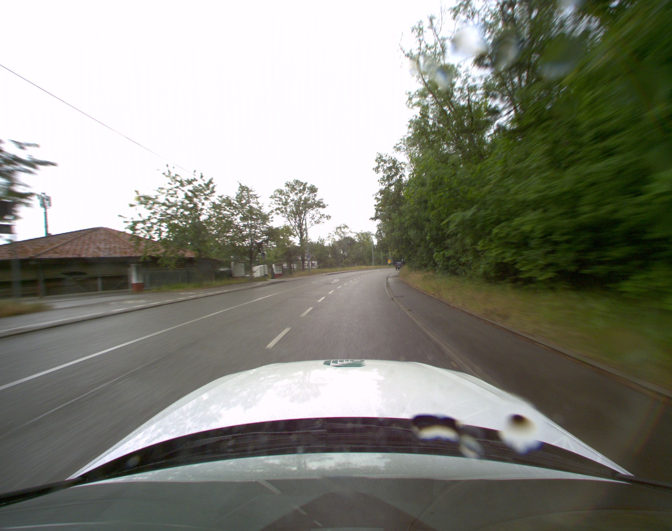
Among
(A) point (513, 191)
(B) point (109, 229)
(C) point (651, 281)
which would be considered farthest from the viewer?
(B) point (109, 229)

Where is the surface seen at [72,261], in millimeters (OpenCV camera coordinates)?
(-18057, -140, 16951)

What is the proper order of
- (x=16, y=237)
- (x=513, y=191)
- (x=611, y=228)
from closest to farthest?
(x=611, y=228) < (x=513, y=191) < (x=16, y=237)

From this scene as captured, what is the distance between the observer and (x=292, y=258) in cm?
3561

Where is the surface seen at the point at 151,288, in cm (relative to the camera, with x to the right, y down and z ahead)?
(-1260, 161, 1671)

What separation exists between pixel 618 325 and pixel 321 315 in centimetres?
610

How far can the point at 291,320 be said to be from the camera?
22.6 feet

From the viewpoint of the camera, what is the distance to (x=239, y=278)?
22425mm

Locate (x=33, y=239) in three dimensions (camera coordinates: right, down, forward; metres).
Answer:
(-24.53, -1.92, 20.05)

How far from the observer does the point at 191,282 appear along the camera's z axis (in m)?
20.7

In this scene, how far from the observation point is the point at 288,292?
13831 millimetres

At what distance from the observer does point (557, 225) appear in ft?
17.5

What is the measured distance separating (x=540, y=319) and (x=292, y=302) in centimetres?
799

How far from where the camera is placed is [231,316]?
7473mm

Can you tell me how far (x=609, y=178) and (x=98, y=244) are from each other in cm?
2868

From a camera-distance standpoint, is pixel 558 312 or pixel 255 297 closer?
pixel 558 312

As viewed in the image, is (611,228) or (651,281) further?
(611,228)

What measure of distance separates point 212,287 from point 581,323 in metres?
19.0

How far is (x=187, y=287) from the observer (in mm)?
16282

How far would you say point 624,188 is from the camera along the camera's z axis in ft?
13.3

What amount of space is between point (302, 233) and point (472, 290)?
3791 centimetres

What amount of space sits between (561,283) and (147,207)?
20548 mm

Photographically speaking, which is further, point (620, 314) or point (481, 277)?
point (481, 277)
